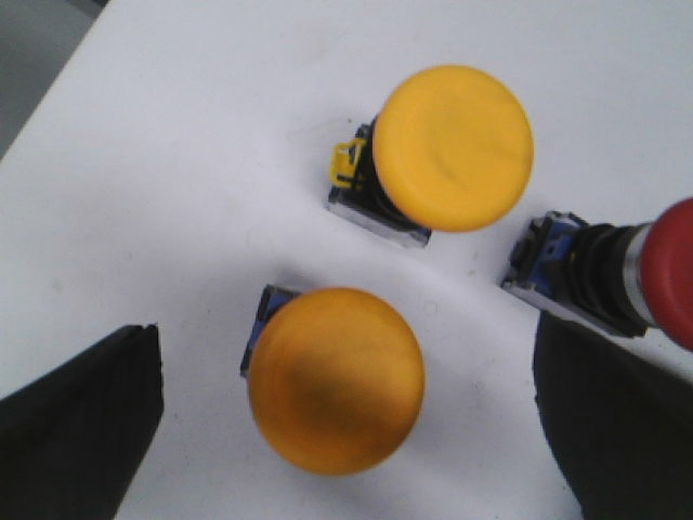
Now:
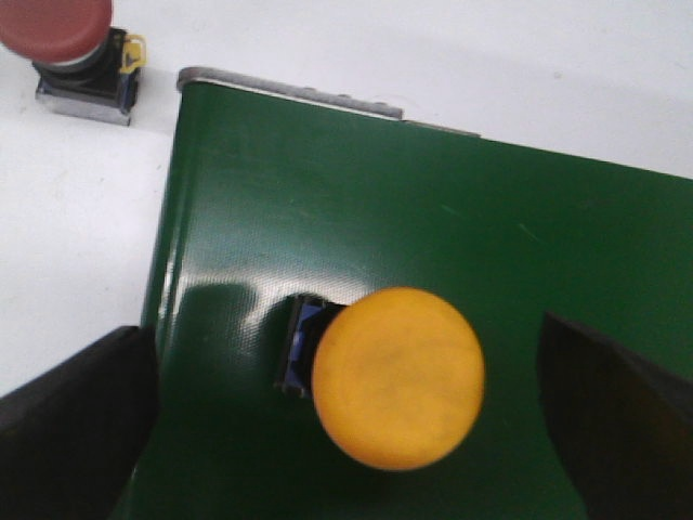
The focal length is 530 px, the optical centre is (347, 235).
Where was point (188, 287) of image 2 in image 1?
out of view
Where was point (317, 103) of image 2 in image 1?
out of view
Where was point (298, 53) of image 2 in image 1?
out of view
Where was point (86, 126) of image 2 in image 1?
[530, 307]
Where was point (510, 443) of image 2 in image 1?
out of view
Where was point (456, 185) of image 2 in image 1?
out of view
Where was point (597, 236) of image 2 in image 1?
out of view
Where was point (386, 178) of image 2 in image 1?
out of view
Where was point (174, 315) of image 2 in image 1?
out of view
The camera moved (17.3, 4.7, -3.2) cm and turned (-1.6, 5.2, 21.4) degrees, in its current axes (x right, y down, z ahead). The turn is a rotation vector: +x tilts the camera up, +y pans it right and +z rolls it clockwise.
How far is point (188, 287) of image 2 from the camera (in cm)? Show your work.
Match in image 1: out of view, so can't triangulate
Depth by eye: about 17.8 cm
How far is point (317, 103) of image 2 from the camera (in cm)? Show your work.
Match in image 1: out of view, so can't triangulate
Depth by eye: about 19.2 cm
